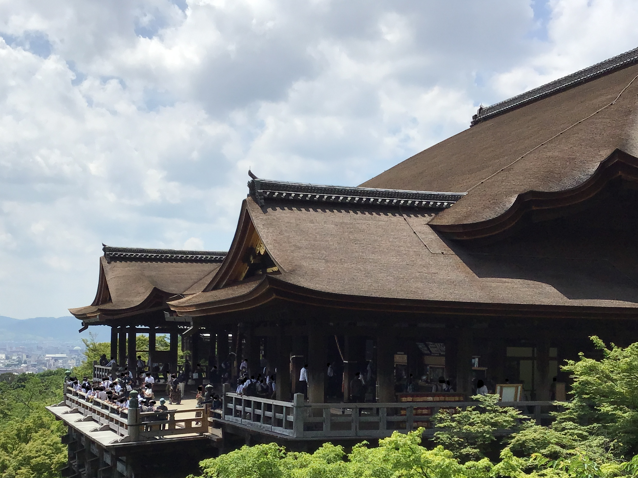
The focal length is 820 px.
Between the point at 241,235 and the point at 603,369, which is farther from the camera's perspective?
the point at 241,235

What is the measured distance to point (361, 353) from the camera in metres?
24.2

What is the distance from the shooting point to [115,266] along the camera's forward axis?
3508 cm

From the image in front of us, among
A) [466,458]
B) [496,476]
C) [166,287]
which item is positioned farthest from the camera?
[166,287]

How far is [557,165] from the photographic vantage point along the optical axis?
22.6m

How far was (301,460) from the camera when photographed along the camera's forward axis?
38.5 feet

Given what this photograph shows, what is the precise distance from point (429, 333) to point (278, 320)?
366cm

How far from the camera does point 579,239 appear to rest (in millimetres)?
21257

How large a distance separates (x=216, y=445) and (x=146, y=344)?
4050cm

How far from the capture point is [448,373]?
1911 cm

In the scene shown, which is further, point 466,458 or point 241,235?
point 241,235

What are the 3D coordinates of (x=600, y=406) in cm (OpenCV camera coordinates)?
(496, 296, 1460)

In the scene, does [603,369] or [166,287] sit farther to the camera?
[166,287]

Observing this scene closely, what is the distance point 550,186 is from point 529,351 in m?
4.21

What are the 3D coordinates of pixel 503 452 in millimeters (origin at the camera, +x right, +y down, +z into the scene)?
(2330, 2693, 10413)

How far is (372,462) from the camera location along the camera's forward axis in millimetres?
10570

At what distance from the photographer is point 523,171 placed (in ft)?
76.1

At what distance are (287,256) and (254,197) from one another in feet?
9.98

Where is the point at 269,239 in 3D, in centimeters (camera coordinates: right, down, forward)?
(-118, 0, 1946)

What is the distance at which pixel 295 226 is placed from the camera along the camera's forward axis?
20398 mm

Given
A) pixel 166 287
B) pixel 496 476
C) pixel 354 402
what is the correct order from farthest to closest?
pixel 166 287 > pixel 354 402 > pixel 496 476

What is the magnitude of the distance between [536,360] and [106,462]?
1189cm

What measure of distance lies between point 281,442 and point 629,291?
8799mm
